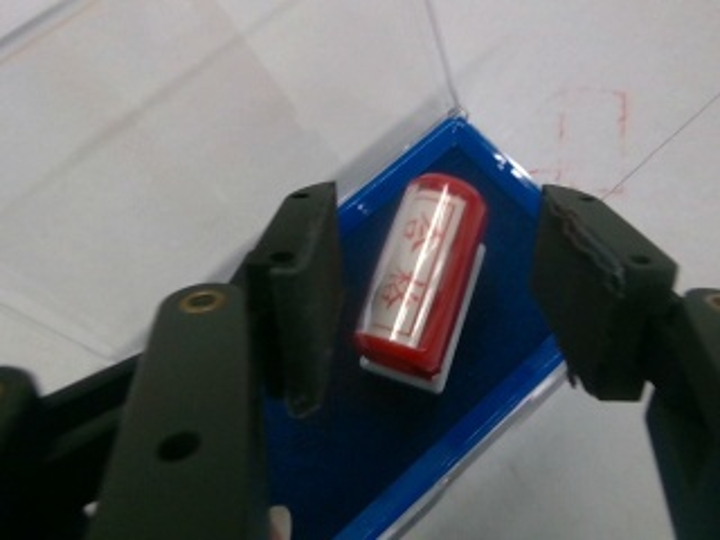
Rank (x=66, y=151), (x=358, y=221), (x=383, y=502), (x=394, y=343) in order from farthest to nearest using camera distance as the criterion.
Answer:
(x=66, y=151) > (x=358, y=221) > (x=383, y=502) > (x=394, y=343)

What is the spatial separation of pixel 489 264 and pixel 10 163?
188 mm

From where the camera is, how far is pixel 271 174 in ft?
0.61

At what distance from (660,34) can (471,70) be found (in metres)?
0.08

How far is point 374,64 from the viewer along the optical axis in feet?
0.64

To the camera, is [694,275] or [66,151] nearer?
[694,275]

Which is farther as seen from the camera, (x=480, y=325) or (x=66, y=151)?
(x=66, y=151)

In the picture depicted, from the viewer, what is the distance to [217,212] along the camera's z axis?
0.18 metres

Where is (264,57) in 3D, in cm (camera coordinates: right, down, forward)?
(-3.8, -8.7, 20.3)

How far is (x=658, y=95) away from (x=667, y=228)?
0.176 feet

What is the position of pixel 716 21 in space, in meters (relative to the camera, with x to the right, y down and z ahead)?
(0.140, -0.098, 0.178)

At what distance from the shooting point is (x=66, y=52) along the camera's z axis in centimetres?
21.6

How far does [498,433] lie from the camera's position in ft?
0.49

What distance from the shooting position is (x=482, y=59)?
7.41 inches

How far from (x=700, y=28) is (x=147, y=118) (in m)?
0.22

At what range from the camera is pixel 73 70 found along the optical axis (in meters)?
0.21

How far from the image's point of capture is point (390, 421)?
5.56 inches

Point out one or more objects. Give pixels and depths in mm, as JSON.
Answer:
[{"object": "red cylindrical stamp", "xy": [424, 280], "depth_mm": 116}, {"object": "blue case", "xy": [401, 448], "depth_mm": 139}]
